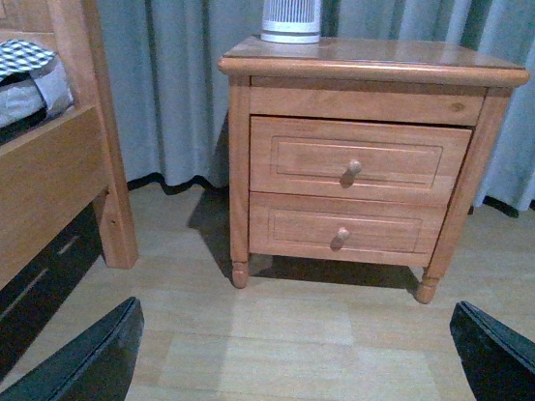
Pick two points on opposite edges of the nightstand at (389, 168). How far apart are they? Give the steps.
Actual span ≈ 42.8 cm
Opposite edges: (229, 156), (480, 176)
Apparent span = sqrt((480 - 229)^2 + (176 - 156)^2) = 252 px
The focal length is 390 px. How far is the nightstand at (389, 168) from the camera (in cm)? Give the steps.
Depth = focal length * actual span / apparent span = 390 * 42.8 / 252 = 66.2 cm
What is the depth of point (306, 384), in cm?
65.8
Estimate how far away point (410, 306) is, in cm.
83.1
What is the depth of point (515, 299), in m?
0.85
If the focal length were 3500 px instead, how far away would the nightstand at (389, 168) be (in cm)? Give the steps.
Depth = focal length * actual span / apparent span = 3500 * 42.8 / 252 = 594.4 cm
